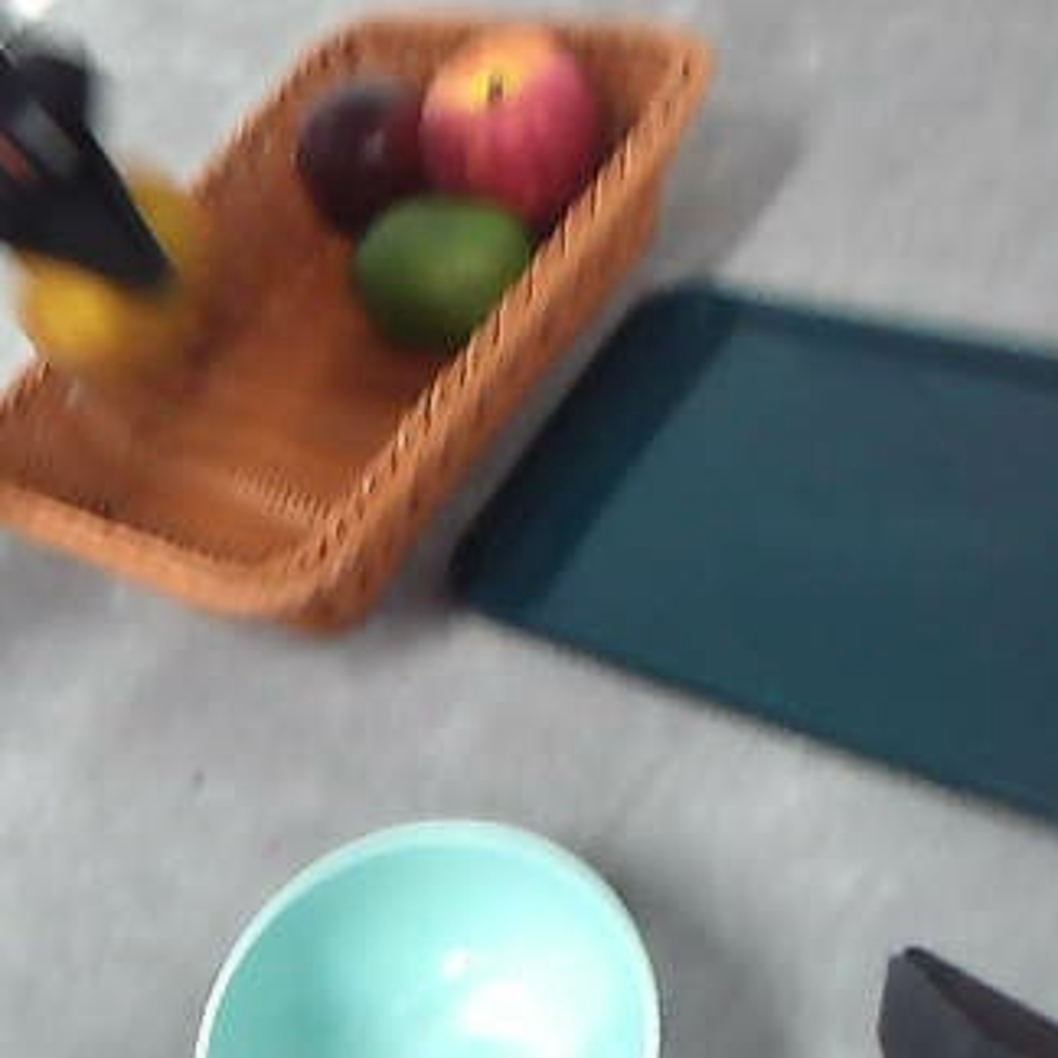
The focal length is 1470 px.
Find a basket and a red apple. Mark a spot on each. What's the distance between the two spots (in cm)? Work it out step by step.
Basket: pixel (266, 484), depth ~ 56.8 cm
Red apple: pixel (514, 112), depth ~ 53.6 cm
Gap across the image ~ 16.0 cm
Depth gap = 56.8 - 53.6 = 3.2 cm
Straight-line distance = sqrt(gap across the image**2 + depth gap**2) = sqrt(16.0**2 + 3.2**2) = 16.3 cm
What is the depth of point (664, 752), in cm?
44.9
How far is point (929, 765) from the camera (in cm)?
41.0
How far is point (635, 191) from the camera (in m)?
0.520
